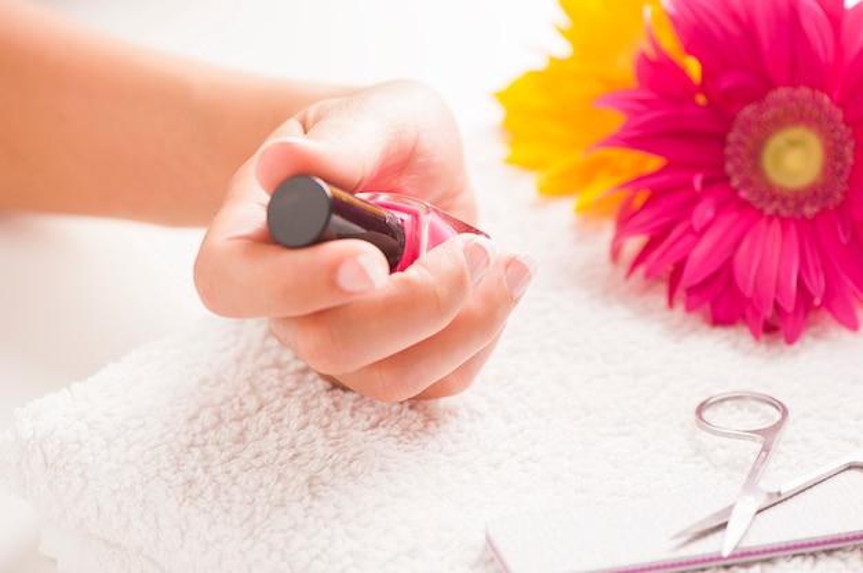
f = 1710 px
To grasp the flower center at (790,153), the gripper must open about 4.0 centimeters.
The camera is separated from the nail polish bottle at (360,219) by 40.9 centimeters.
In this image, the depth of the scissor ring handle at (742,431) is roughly 47.1 centimeters.
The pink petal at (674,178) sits 54.9 centimeters from the camera.
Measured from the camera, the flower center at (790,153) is 54.3 centimeters away.
